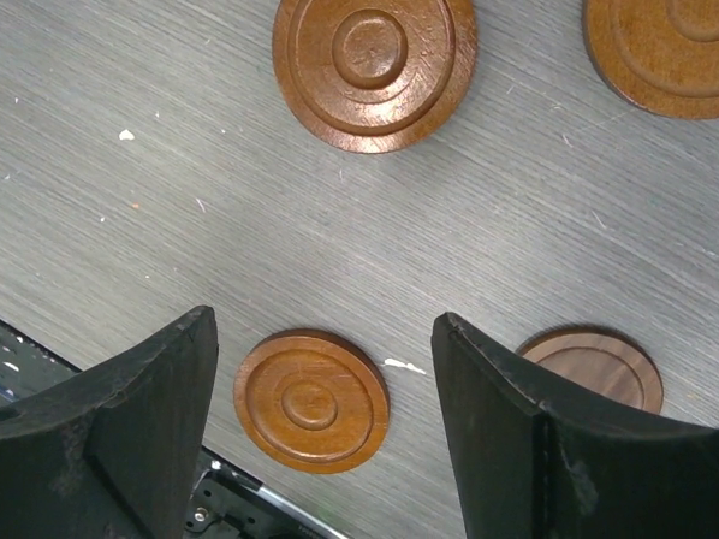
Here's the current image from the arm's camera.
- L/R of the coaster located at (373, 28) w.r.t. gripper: right
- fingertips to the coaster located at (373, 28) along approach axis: 19 centimetres
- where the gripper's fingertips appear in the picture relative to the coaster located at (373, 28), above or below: below
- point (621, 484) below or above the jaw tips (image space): below
